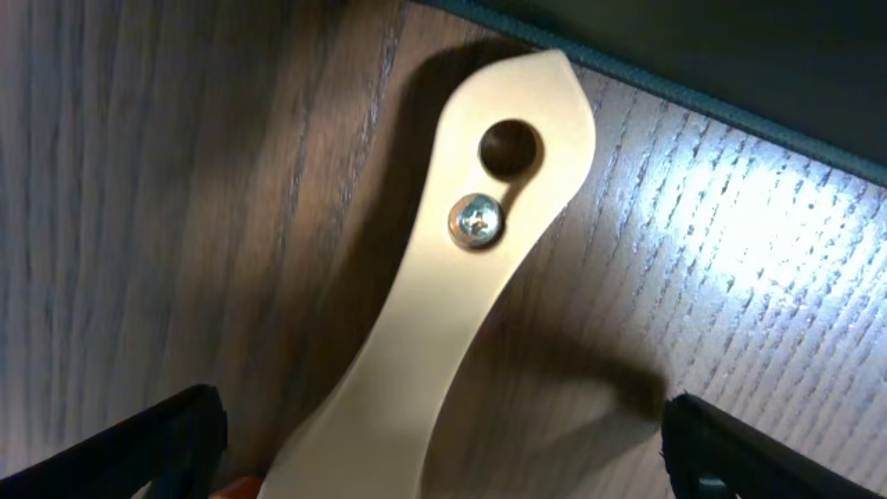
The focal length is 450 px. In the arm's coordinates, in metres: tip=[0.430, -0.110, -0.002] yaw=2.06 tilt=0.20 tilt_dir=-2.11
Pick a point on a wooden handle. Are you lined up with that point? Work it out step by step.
Wooden handle: pixel (352, 456)
Where the gripper would land: (442, 409)
Gap right in the picture ≈ -0.019 m
Gap up in the picture ≈ -0.012 m
Picture right, in the arm's axes = (cos(yaw), sin(yaw)) = (cos(2.06), sin(2.06)) = (-0.470, 0.883)
Picture up, in the arm's axes = (-sin(yaw), cos(yaw)) = (-0.883, -0.470)
Move = gap right · picture right + gap up · picture up = -0.019 · (-0.470, 0.883) + (-0.012) · (-0.883, -0.470) = (0.020, -0.011) m
Goal = tip + move = (0.430, -0.110) + (0.020, -0.011) = (0.450, -0.121) m
Distance to move = √(0.020² + (-0.011)²) = 0.023 m
Lined up (within 0.02 m)? 0.023 ≥ 0.02, so no
